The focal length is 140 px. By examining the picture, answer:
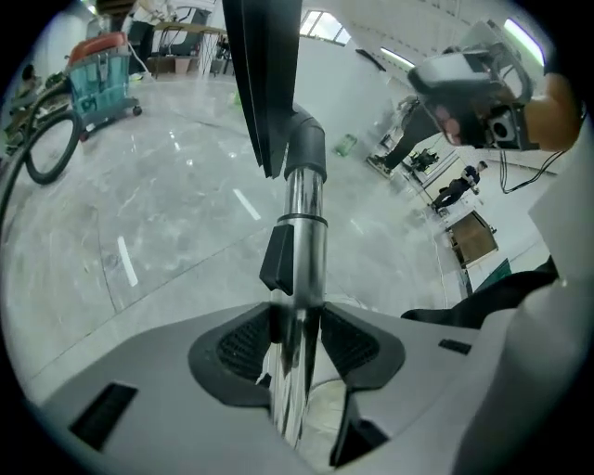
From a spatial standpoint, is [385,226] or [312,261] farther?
[385,226]

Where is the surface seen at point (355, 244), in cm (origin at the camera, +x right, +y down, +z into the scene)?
(19.2, 3.2, 44.1)

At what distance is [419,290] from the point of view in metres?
0.50

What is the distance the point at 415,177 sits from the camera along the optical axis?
4.17 metres

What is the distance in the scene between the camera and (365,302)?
0.34 m

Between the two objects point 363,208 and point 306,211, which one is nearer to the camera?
point 306,211

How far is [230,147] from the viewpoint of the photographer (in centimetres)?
42.7

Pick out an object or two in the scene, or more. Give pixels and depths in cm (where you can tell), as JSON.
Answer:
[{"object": "dark floor nozzle", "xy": [265, 73]}, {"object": "chrome vacuum wand", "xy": [302, 251], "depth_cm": 10.0}]

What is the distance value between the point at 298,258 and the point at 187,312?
8.83 inches

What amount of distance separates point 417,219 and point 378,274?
1114mm

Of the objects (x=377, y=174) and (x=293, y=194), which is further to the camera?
(x=377, y=174)

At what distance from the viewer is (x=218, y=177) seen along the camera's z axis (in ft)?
1.12

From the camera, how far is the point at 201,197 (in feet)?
0.95

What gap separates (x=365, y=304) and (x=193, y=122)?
919 millimetres

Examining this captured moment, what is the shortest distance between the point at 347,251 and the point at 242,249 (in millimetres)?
295

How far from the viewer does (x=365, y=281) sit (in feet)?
1.24

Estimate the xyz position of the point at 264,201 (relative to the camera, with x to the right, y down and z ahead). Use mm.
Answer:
(-85, -88, 367)

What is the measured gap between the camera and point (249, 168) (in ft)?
1.35
